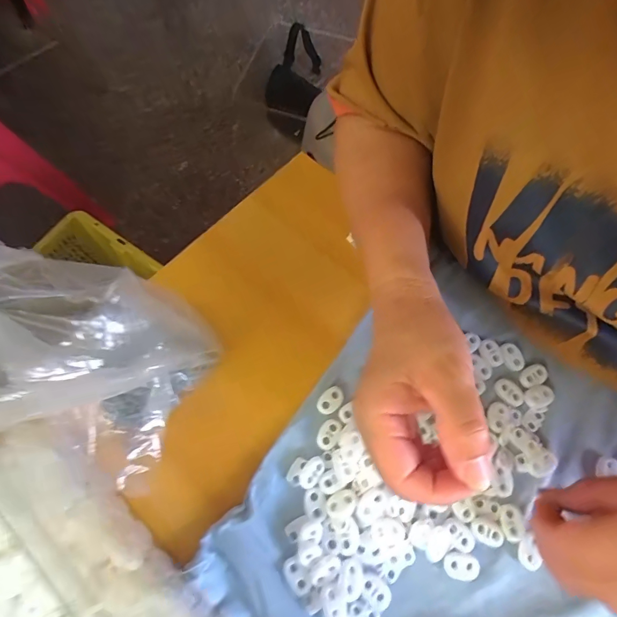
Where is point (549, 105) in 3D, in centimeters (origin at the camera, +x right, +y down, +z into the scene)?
(12.4, -10.4, 20.2)

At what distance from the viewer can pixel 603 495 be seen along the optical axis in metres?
0.227

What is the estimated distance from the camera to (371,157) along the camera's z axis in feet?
1.020

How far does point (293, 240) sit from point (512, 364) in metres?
0.208

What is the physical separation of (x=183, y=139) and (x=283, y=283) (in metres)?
0.916

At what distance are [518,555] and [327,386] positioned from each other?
6.66 inches

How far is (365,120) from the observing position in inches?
12.48

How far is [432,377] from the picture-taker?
196 mm

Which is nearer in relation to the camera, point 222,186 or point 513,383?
point 513,383

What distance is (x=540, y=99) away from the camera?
0.202 m

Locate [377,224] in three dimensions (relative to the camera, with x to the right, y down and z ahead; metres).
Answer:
(0.048, -0.058, 0.272)

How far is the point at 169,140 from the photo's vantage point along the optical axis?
1085 millimetres

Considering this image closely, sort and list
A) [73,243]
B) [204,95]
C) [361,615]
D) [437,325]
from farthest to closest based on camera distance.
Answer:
[204,95] → [73,243] → [361,615] → [437,325]

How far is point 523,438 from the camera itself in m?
0.285

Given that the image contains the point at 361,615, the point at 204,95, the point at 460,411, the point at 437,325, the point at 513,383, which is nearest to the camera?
the point at 460,411

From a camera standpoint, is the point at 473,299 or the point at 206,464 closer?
the point at 206,464

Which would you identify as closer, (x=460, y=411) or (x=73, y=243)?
(x=460, y=411)

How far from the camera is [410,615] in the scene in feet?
0.820

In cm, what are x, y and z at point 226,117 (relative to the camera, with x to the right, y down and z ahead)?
(-23.1, -53.9, 110.6)

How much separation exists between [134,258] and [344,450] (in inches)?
22.04

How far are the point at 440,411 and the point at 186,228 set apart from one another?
0.958m

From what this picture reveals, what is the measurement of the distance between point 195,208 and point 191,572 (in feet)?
3.014

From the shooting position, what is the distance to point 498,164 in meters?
0.224
